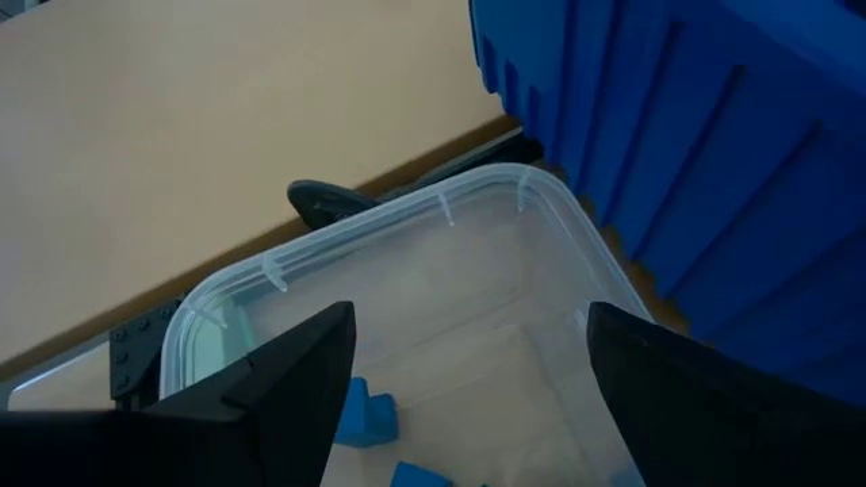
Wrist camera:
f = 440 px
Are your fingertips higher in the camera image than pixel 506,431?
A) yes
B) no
A
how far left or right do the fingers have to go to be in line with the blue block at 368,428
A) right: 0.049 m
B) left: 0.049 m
B
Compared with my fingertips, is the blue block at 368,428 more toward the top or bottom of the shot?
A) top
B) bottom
B
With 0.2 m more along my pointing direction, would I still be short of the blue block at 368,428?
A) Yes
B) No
B
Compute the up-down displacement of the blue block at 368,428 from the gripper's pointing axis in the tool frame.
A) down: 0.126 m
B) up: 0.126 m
A
